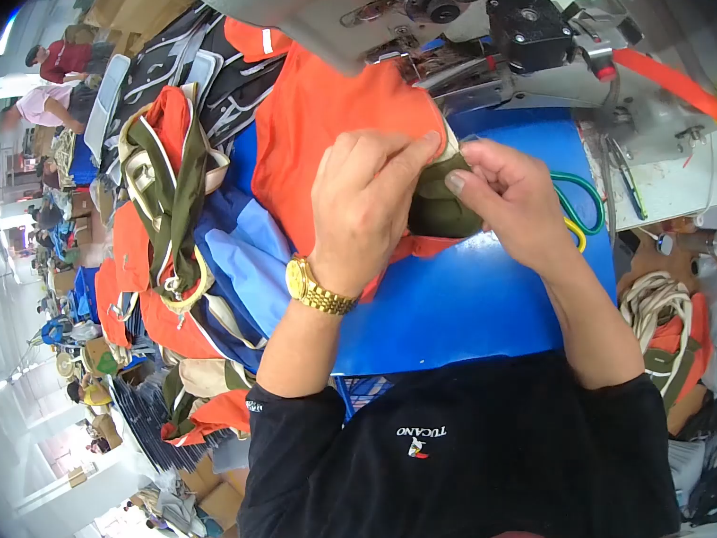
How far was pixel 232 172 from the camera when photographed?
547mm

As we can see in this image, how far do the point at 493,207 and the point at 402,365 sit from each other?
32.6 cm

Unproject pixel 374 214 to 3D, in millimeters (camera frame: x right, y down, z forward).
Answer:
(10, -36, 187)

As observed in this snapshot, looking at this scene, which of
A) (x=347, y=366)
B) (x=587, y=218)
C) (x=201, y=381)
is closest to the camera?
(x=587, y=218)

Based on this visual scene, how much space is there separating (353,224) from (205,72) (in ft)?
1.835

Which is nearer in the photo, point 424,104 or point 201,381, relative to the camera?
point 424,104

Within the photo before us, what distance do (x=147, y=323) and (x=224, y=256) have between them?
60.9 centimetres

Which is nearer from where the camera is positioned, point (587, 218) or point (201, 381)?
point (587, 218)

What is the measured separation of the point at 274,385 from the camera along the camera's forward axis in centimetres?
31.2

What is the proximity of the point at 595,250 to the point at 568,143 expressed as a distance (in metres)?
0.144

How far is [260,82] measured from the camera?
0.471m

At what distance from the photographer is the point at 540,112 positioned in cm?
27.6

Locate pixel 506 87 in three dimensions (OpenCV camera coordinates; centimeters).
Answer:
(12.5, -16.0, 19.1)

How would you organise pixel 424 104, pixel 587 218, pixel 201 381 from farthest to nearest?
pixel 201 381
pixel 587 218
pixel 424 104

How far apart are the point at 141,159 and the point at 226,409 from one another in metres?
0.732

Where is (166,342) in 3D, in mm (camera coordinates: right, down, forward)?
(-587, 212, 725)

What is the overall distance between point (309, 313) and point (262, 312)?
0.686 feet

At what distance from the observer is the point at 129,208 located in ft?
2.547

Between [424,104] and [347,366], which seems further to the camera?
[347,366]

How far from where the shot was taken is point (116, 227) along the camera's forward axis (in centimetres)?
82.1

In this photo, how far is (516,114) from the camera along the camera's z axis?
289 mm

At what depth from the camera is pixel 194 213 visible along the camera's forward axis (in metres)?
0.446

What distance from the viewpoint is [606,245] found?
27.5 centimetres
